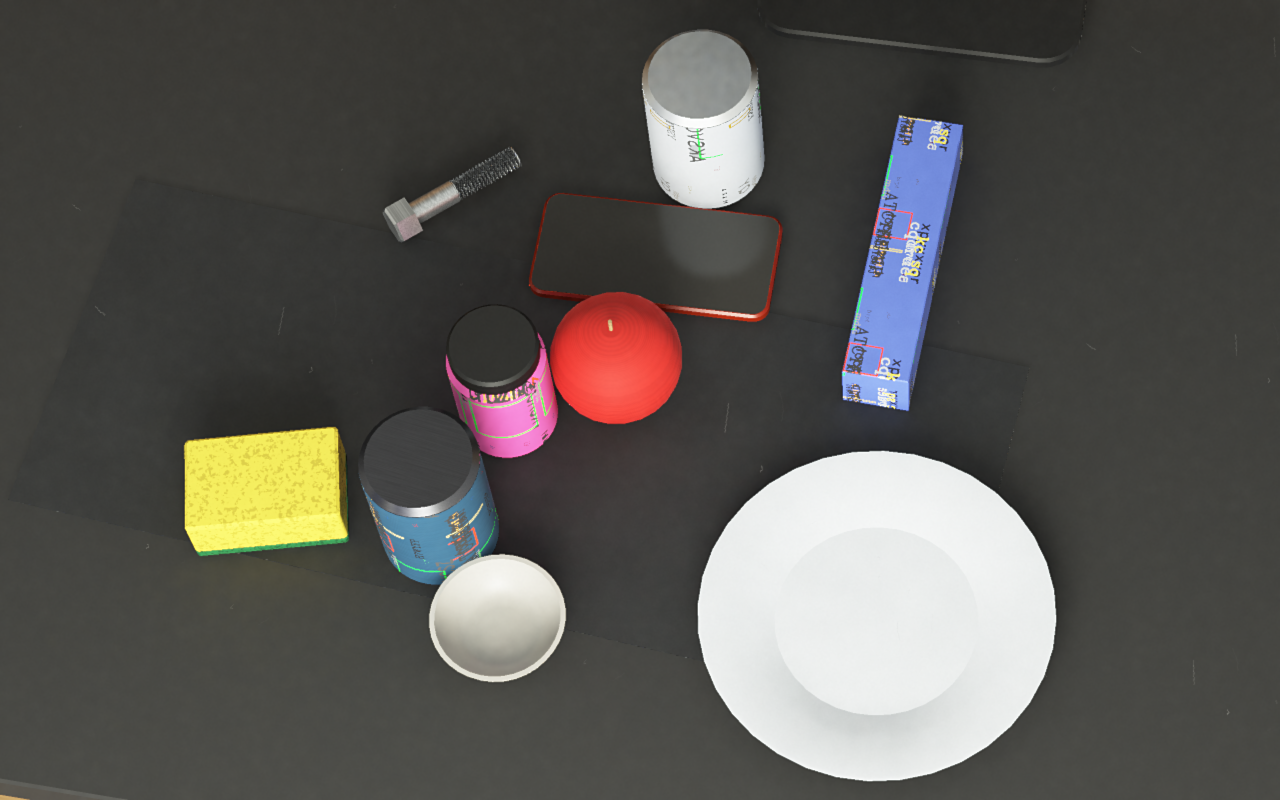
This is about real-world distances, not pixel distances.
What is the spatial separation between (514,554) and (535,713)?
10.8 centimetres

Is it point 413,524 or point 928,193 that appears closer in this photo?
point 413,524

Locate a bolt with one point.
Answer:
(447,194)

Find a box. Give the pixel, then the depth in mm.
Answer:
(902,263), 2046 mm

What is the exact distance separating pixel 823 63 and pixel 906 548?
364 millimetres

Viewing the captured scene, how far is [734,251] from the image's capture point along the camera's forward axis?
2.096 m

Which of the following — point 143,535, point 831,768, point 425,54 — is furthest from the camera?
point 425,54

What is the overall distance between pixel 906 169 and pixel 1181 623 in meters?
0.346

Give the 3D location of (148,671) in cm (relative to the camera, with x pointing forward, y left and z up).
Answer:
(200.3, 30.6, -16.9)

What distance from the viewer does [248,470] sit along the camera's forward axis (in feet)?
6.607

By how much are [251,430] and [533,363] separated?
0.218m

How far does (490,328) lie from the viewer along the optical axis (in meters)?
1.977

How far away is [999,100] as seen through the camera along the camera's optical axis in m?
2.144

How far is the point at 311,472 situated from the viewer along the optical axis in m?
2.010

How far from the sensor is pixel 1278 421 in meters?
2.022

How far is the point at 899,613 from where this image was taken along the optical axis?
6.488ft

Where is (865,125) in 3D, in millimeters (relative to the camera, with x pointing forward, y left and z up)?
(2143, -150, 183)

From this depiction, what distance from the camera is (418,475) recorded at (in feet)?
6.320
